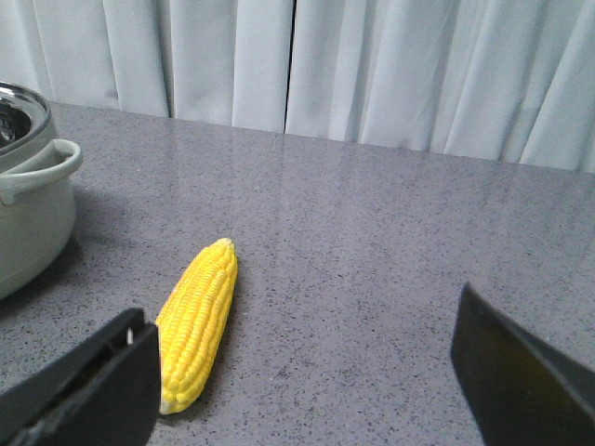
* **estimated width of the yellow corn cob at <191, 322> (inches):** 2
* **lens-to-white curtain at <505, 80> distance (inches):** 27
